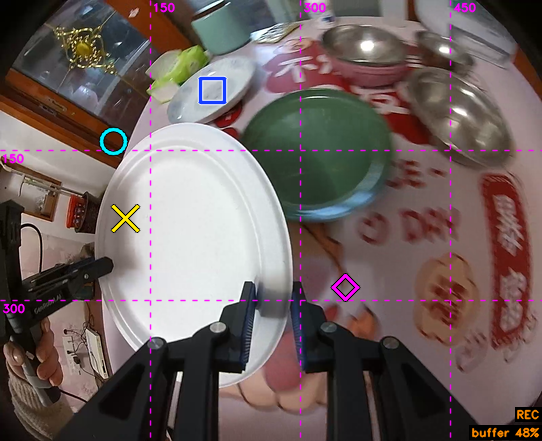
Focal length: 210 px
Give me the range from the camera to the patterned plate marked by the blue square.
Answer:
roughly 12.0 inches
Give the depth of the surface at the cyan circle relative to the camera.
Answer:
roughly 31.2 inches
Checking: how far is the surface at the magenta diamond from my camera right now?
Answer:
roughly 7.2 inches
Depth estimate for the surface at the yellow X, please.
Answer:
roughly 6.7 inches
